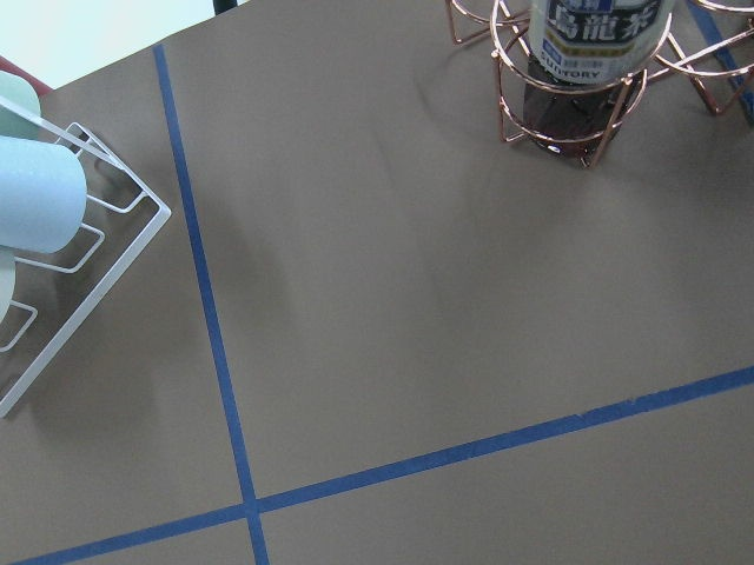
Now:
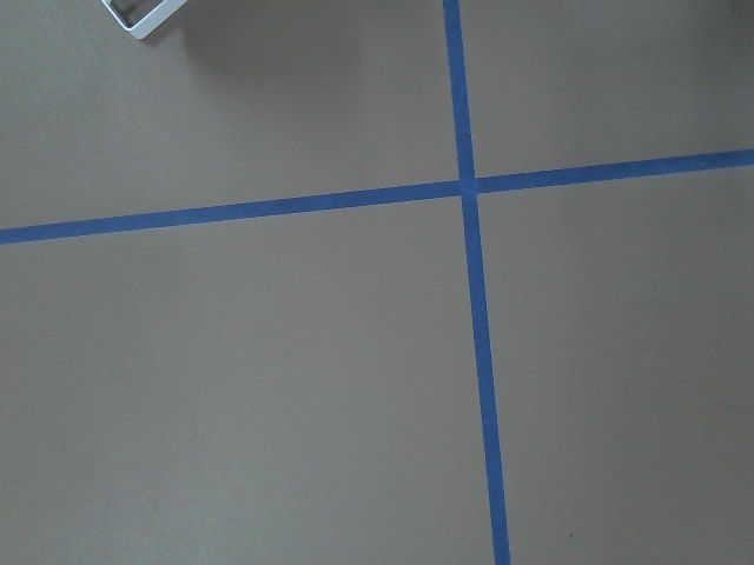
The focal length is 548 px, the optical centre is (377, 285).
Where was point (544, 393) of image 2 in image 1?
out of view
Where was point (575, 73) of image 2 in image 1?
[323, 393]
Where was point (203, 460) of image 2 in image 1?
out of view
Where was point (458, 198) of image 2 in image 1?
[244, 519]
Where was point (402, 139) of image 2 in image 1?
[194, 472]
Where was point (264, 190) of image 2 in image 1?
[93, 531]
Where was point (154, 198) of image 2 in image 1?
[15, 548]
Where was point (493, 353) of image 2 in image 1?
out of view
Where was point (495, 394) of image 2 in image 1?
out of view
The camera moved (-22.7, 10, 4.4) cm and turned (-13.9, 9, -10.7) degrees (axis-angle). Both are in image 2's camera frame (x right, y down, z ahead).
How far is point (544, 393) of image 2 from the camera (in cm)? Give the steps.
Match in image 1: out of view, so can't triangulate
Depth ≈ 34.8 cm
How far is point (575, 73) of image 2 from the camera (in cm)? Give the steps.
Match in image 1: (323, 393)
Lens distortion: small
Corrected for the turn = (323, 393) rotated by (13.9, -9, 10.7) degrees = (228, 240)
Parallax in x = 228 - 575 = -347 px
Pixels from centre = 228 - 377 = -149 px
Depth = (focal length * move right - pixels from centre * move ahead) / parallax = (548 * (-22.7) - (-149) * 4.4) / (-347) = (-12439.6 - (-655.6)) / (-347) = -11784 / (-347) = 34.0 cm
